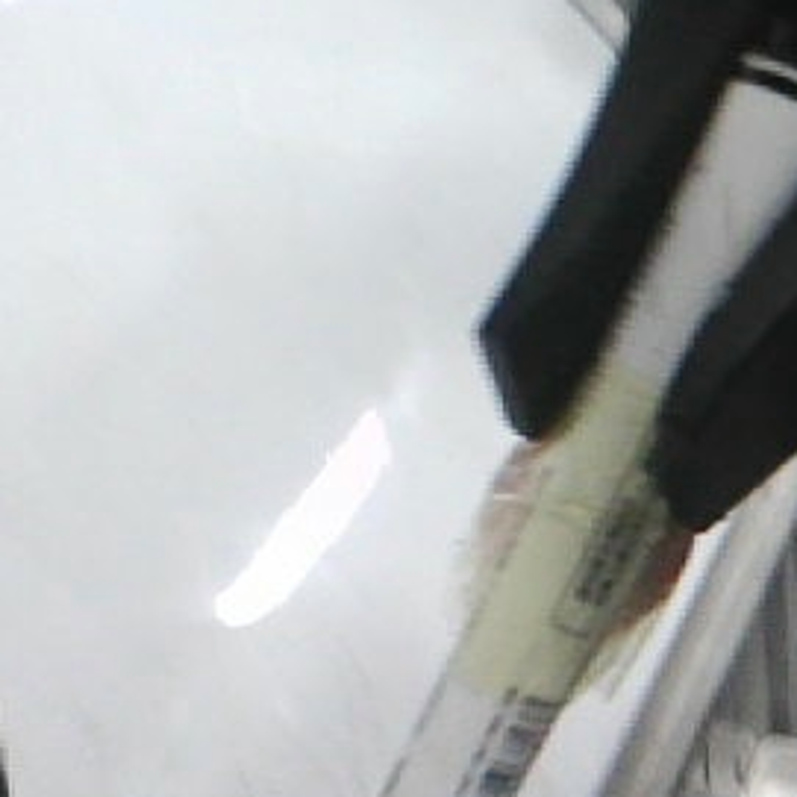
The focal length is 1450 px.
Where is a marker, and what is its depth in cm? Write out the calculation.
Position in the image: (580, 530)
Edge pixels: (485, 536), (635, 611)
Size in the image = √((635 − 485)² + (611 − 536)²) = 168 px
Physical size ≈ 2.0 cm
Distance from the camera = focal length × physical size / size in the image = 1450 × 2.0 / 168 = 17.3 cm
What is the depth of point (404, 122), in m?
0.481
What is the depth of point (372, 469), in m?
0.394
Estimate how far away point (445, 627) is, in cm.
38.1
